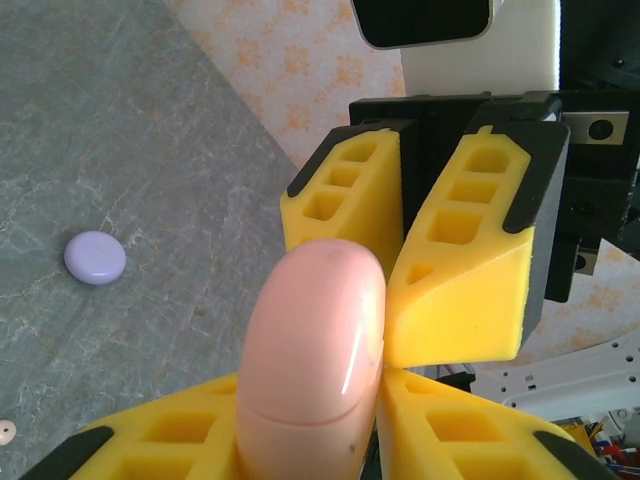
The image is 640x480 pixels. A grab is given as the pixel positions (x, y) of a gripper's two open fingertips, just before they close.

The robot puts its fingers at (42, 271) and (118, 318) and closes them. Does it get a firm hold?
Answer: No

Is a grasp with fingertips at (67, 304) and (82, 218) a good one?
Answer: Yes

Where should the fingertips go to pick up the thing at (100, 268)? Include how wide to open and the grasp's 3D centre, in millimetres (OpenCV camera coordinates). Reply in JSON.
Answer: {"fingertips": [[56, 236], [125, 285]], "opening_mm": 71, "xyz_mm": [-200, 19, 350]}

